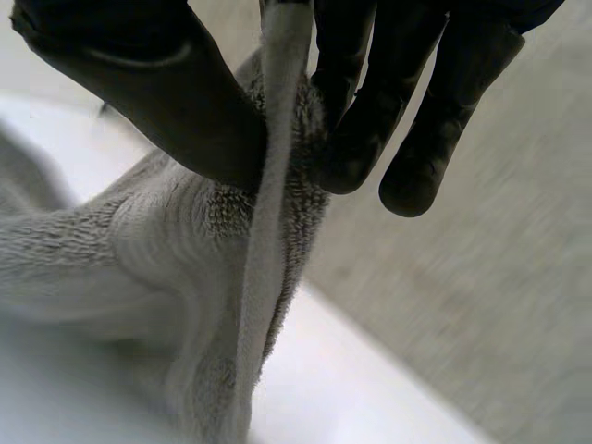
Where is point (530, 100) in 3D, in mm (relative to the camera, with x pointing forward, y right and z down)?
(558, 367, -183)

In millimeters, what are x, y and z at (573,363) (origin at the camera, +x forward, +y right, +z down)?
(551, 430, 222)

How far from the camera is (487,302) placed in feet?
1.969

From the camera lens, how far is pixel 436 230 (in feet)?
2.065

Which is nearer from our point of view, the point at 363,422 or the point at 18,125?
the point at 363,422

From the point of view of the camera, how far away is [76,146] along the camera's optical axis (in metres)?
0.743

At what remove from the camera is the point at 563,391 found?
1.835ft

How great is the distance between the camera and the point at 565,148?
0.541 meters

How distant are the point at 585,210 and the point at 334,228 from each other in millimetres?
396

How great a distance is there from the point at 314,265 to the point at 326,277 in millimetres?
34

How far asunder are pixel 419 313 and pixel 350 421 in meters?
0.253

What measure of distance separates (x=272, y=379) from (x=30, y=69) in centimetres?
83.2

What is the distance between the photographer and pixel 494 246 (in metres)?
0.591

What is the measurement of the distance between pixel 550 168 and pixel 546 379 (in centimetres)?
33.1

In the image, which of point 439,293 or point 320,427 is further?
point 439,293

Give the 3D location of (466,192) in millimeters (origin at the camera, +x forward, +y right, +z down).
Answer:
(605, 290, -44)

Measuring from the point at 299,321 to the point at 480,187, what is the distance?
373 mm

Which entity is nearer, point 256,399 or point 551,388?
point 256,399

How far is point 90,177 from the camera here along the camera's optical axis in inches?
26.66

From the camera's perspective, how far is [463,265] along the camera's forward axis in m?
0.613

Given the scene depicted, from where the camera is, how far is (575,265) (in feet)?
1.783
